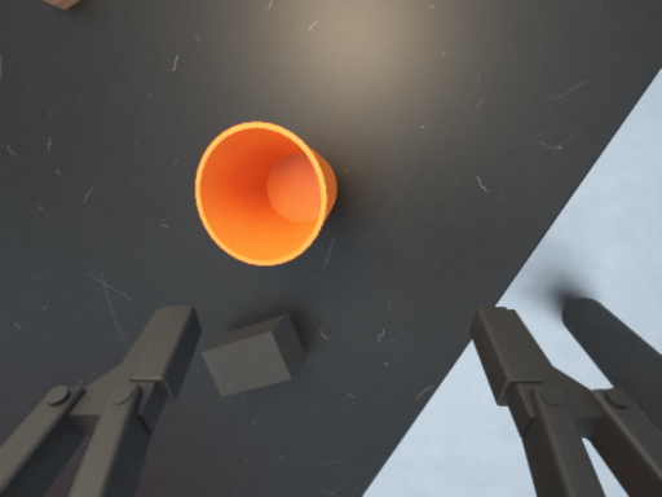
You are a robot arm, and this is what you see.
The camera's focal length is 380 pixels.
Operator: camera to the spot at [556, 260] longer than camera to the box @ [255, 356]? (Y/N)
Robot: Y
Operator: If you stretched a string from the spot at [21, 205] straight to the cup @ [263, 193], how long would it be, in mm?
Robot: 267
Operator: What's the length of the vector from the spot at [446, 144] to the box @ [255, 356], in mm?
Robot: 214
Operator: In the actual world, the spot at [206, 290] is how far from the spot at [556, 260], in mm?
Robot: 799
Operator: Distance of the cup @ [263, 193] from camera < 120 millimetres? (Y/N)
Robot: N
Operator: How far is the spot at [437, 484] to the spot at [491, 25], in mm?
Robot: 1150
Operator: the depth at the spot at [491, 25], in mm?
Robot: 241
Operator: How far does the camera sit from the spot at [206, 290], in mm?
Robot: 340
